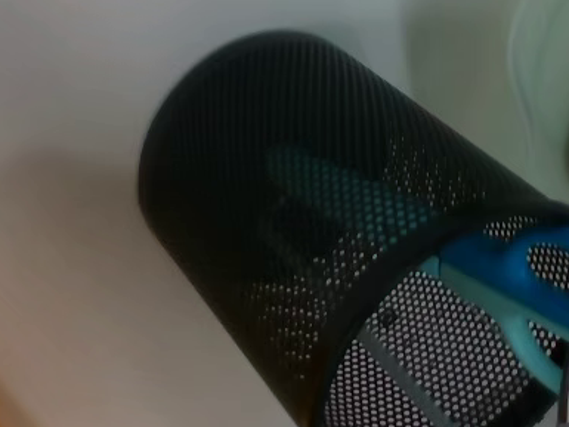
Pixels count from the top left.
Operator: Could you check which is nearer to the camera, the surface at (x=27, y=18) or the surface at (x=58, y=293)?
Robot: The surface at (x=27, y=18).
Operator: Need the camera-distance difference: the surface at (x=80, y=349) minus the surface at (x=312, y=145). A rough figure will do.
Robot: Roughly 6 cm.
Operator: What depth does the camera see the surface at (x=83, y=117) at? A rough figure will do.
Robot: Roughly 24 cm.
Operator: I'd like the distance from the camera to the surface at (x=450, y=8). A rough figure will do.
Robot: Roughly 28 cm.
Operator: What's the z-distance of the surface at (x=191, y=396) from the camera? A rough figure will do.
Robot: Roughly 31 cm.
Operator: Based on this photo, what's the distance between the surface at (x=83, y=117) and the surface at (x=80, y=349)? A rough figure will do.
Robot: Roughly 8 cm.
